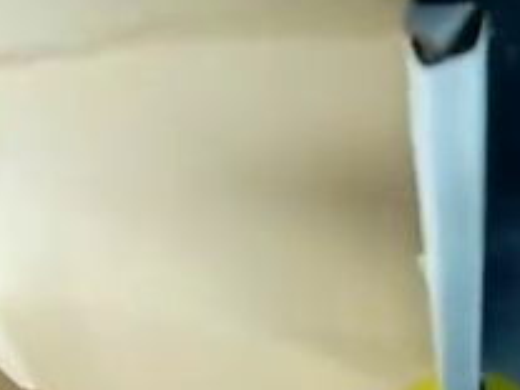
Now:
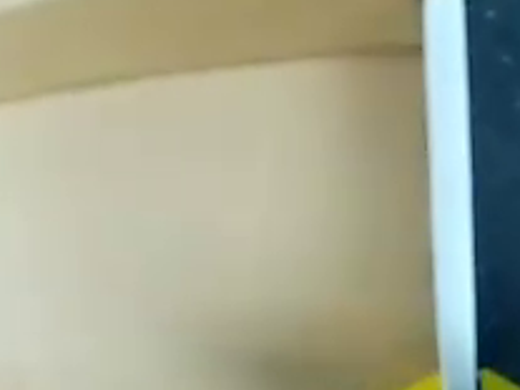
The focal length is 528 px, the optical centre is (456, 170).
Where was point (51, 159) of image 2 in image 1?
[15, 90]
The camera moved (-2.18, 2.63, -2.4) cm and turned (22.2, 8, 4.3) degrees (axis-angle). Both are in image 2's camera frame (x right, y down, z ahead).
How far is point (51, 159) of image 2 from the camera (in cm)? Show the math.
In image 1: (15, 90)
Lens distortion: too large to triangulate
Depth ≈ 10.4 cm
